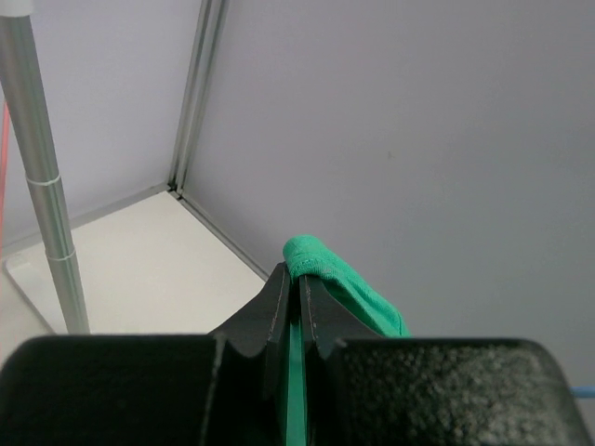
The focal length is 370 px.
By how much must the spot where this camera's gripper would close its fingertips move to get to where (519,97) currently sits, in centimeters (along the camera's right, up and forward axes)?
(25.5, 16.9, 26.7)

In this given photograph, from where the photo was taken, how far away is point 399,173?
1.763ft

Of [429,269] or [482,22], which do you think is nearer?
[482,22]

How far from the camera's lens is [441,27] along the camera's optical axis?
1.417 ft

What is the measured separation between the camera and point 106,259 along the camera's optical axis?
2.039 feet

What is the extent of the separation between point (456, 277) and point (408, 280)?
7.8 cm

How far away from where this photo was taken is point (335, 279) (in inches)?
5.11

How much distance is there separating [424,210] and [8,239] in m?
0.65

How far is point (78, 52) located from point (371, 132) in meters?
0.41

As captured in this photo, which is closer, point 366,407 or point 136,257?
point 366,407

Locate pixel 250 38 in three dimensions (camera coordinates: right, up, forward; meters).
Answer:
(-0.079, 0.306, 0.583)

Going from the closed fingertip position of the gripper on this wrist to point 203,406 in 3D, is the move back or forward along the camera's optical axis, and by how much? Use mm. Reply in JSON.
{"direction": "back", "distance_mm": 117}

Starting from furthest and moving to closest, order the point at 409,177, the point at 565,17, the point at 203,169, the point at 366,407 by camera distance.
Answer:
the point at 203,169 > the point at 409,177 > the point at 565,17 > the point at 366,407

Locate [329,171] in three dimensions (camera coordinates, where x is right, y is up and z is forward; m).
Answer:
(0.049, 0.095, 0.606)

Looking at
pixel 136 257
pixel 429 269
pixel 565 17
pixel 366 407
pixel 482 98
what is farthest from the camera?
pixel 136 257

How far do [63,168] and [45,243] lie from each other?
12.65 inches

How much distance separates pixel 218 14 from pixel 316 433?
2.170 feet

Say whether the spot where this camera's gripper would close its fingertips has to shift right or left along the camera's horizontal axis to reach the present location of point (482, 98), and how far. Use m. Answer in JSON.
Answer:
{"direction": "right", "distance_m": 0.224}

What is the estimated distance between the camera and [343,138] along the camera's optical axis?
566 millimetres

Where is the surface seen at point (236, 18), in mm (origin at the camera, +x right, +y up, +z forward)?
(-102, 339, 582)

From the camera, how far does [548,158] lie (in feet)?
1.39

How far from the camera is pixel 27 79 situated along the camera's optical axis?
8.17 inches

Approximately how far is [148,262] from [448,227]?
1.656ft

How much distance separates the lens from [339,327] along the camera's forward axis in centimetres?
8.2

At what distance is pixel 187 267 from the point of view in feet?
2.21

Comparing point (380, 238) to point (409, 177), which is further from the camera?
point (380, 238)

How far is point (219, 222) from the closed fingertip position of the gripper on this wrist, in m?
0.70
